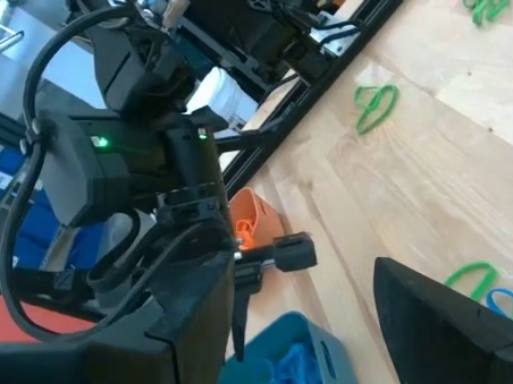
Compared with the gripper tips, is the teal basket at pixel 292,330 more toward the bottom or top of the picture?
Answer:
bottom
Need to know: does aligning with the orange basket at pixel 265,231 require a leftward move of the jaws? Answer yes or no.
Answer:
yes
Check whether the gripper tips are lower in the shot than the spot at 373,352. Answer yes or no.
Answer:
no
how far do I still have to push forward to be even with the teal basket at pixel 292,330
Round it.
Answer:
7 inches
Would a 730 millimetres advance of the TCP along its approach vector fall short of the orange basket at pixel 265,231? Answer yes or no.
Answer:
no
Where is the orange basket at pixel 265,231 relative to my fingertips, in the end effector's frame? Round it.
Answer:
1 inch to the left, 6 inches down, 13 inches forward
